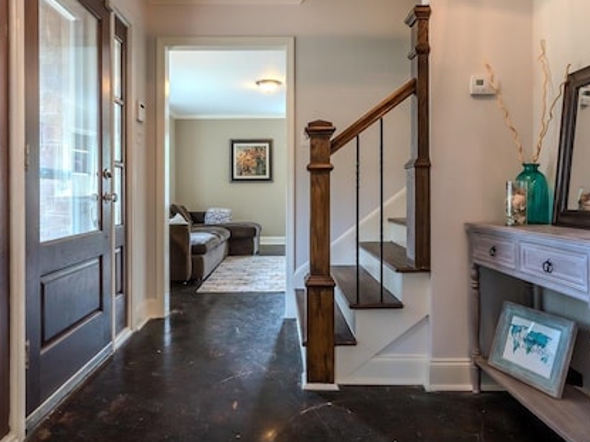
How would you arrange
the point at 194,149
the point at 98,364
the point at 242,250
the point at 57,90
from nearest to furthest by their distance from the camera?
the point at 57,90 < the point at 98,364 < the point at 242,250 < the point at 194,149

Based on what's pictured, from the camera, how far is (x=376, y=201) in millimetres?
3243

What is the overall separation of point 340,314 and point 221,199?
19.1 ft

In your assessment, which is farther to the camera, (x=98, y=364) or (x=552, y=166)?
(x=98, y=364)

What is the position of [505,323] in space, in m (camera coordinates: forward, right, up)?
(2.02, 0.94, -0.45)

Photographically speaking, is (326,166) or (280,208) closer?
(326,166)

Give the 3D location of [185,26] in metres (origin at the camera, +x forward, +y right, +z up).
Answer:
(3.15, -0.82, 1.46)

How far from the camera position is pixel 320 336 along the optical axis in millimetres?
2151

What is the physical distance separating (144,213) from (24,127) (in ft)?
5.06

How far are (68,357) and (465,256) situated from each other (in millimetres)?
1976

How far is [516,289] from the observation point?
216 cm

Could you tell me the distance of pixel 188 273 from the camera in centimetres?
450

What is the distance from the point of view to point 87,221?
231cm

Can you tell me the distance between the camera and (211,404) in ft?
6.55

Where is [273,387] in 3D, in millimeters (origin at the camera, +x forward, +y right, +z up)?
(2182, -109, -811)

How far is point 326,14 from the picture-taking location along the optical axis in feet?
10.4

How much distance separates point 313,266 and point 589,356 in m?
1.20

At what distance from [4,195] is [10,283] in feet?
1.10

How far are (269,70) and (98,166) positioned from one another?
314cm

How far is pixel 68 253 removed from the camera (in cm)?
207

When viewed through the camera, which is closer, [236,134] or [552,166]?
[552,166]

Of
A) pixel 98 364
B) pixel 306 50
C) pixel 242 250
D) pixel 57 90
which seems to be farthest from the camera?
pixel 242 250

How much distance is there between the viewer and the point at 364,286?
8.13 ft
